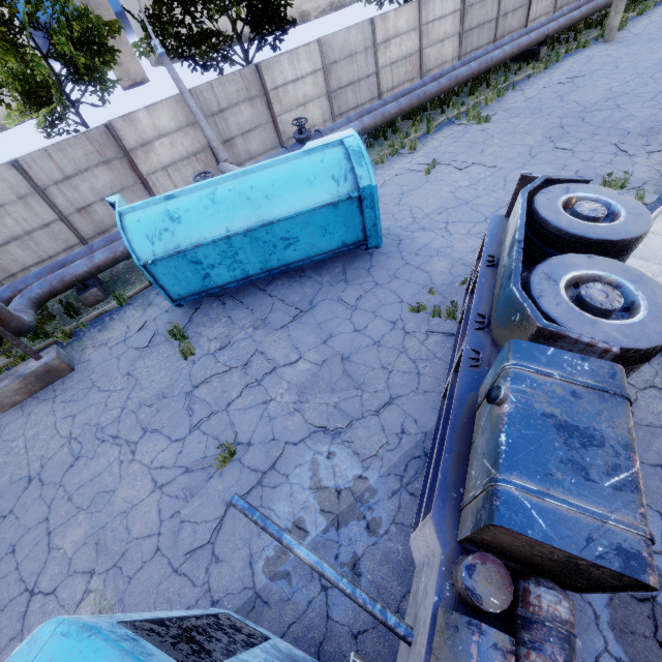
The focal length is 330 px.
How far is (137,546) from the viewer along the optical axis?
205 inches

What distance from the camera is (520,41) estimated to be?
15.8 m

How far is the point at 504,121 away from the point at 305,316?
12.0 meters

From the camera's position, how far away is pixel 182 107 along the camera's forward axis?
11703 mm

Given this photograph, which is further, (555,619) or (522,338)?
(522,338)

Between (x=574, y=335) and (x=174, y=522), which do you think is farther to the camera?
(x=174, y=522)

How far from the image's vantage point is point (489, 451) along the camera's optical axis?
2.25 m

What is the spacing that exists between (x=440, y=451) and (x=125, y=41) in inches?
2933

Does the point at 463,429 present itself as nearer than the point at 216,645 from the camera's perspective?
Yes

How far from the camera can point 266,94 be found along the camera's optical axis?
42.8 ft

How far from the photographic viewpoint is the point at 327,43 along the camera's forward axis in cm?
1351

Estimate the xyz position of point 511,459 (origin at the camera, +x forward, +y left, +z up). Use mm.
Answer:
(2029, -1107, -790)

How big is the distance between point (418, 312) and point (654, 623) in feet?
17.4

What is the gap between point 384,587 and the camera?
4.20 meters

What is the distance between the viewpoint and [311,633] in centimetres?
405

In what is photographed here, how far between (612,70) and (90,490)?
22969 mm

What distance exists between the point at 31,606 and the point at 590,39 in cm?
2825

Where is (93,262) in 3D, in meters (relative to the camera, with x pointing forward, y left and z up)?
(9.86, 7.07, 2.05)

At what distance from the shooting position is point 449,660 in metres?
2.02

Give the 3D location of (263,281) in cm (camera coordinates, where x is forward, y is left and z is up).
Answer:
(917, 188, 136)

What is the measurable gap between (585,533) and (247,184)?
7757 millimetres

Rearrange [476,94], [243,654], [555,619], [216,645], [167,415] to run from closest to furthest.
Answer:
[555,619], [243,654], [216,645], [167,415], [476,94]

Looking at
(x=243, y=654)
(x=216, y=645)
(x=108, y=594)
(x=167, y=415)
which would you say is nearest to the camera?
(x=243, y=654)
